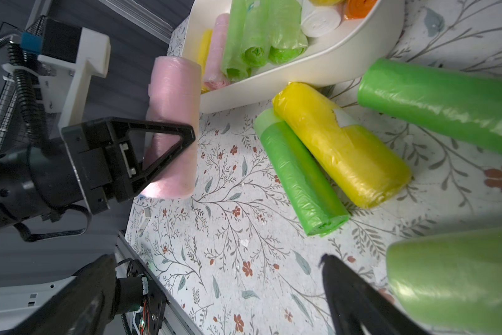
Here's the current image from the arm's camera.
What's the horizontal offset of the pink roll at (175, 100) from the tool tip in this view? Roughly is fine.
left 5 centimeters

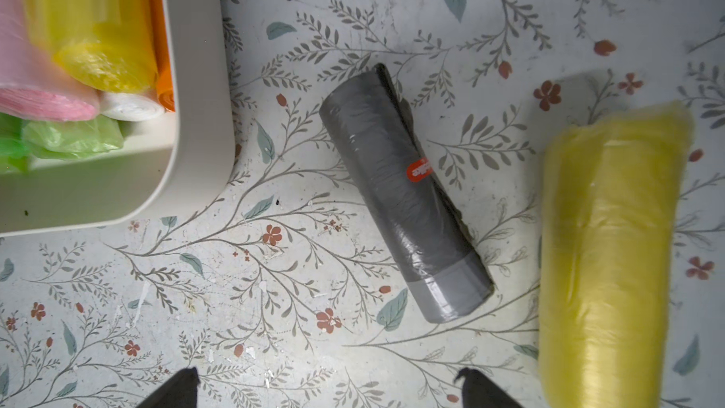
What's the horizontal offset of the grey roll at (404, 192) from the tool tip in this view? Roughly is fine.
right 4 centimeters

